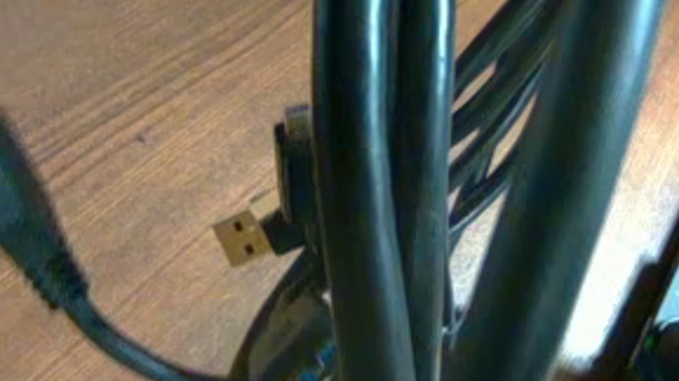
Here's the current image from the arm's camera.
Q: Estimate the camera's range to point <250, 172>. A rough figure will do.
A: 19 inches
Q: distance from camera to point <41, 344>? A rough figure will do.
A: 15 inches
Q: Where along the depth axis is point <50, 111>, counting from the camera? A rough figure will do.
A: 18 inches
Q: Depth reading at point <186, 215>? A rough figure will do.
A: 18 inches
Q: Can you tell if point <149, 74> is more than 30 inches away from the camera? Reply YES or NO.
A: NO
Q: Please verify whether the lens is less than 32 inches from point <156, 76>. Reply YES or NO.
A: YES
Q: Need depth of point <160, 278> from the camera. A rough figure will do.
A: 17 inches
Q: Tell me how far it is between point <149, 74> and point <41, 344>. A rough figure will do.
A: 7 inches
